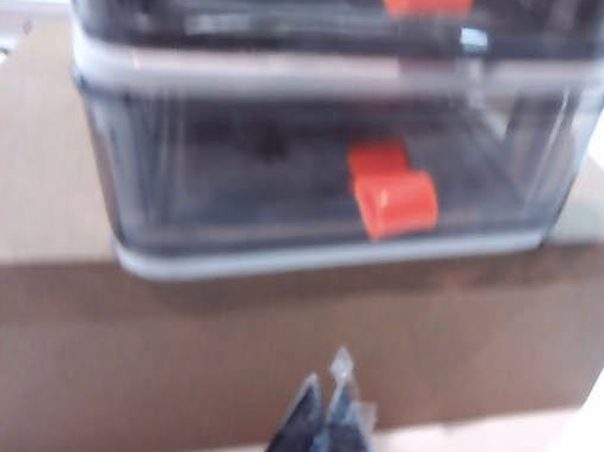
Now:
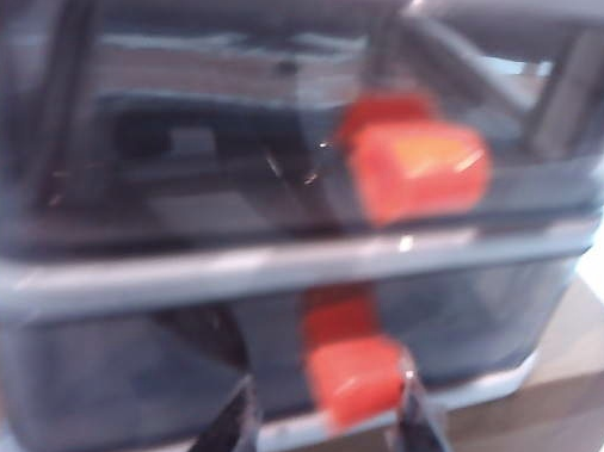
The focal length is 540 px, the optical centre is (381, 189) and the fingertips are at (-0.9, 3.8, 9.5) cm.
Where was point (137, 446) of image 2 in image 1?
[216, 250]
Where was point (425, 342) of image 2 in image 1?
[455, 184]
